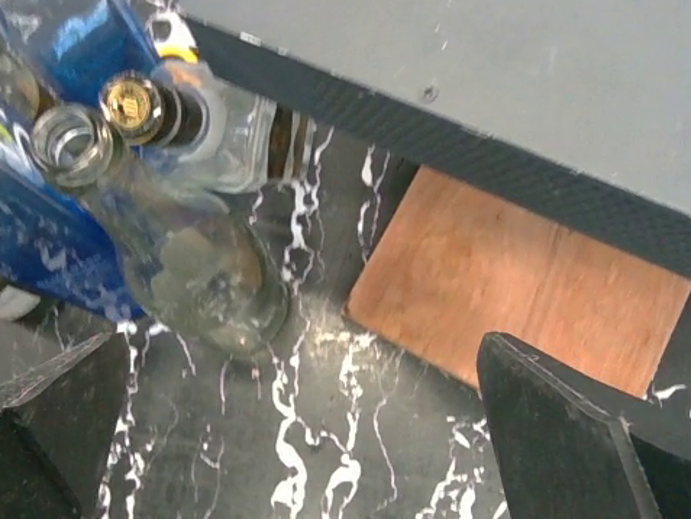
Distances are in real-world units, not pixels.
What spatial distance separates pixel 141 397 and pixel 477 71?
38.8 centimetres

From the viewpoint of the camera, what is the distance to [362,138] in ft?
0.772

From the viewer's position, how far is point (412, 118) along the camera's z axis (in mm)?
204

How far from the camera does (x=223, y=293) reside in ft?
1.160

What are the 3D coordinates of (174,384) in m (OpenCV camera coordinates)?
(-0.135, 0.098, 0.485)

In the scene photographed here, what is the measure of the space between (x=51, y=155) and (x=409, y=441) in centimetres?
34.0

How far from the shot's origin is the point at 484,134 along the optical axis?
0.192 m

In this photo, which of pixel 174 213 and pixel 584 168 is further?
pixel 174 213

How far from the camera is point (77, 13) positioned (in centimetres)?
28.8

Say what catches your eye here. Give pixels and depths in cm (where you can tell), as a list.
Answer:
- clear bottle (202, 250)
- box (593, 68): 19.3 cm

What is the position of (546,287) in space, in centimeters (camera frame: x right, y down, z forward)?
(15.0, 2.1, 47.9)

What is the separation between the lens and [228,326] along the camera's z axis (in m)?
0.392

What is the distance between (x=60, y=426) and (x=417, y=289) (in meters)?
0.393

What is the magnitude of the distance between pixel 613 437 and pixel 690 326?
0.451 meters

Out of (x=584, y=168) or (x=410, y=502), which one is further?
(x=410, y=502)

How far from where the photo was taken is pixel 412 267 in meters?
0.489

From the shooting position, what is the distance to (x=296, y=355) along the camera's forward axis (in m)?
0.488

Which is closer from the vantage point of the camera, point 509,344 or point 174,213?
point 509,344
